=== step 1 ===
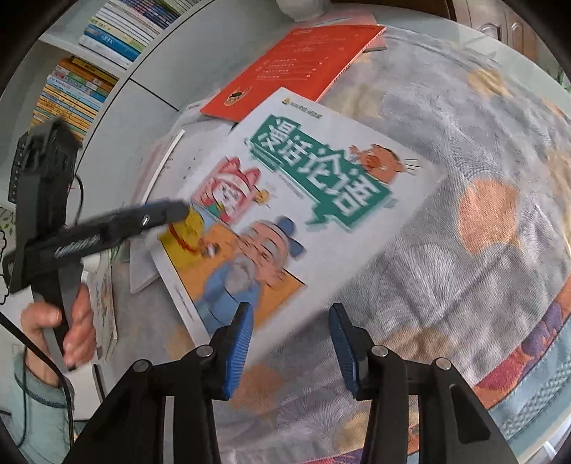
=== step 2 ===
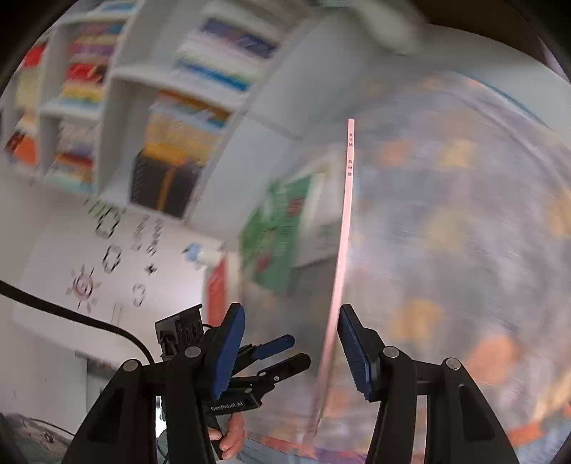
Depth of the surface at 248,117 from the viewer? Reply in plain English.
Maybe 450 mm.
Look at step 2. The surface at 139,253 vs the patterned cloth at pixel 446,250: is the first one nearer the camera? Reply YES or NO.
NO.
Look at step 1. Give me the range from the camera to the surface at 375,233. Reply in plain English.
Roughly 119 mm.
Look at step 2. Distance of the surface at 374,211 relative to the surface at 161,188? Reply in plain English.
That's roughly 661 mm.
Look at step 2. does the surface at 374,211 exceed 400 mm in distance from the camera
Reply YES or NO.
NO.
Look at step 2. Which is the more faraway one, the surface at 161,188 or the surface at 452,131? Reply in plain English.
The surface at 161,188 is farther.
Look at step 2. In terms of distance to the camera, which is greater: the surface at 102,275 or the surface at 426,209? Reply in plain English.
The surface at 102,275, by depth.
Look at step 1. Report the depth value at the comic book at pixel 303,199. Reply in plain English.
142 mm, roughly.
